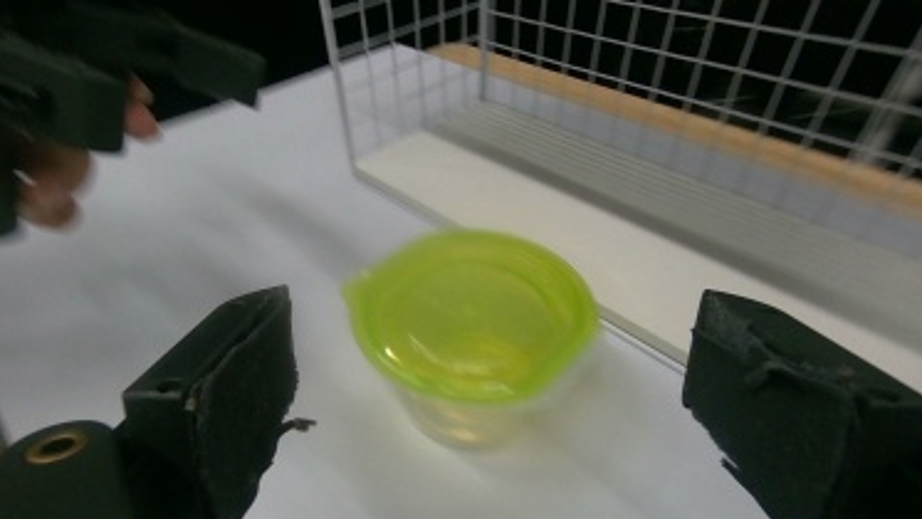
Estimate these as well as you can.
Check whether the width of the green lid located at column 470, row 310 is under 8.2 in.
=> Yes.
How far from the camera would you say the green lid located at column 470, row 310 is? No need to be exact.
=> The range from the camera to the green lid located at column 470, row 310 is 10 in.
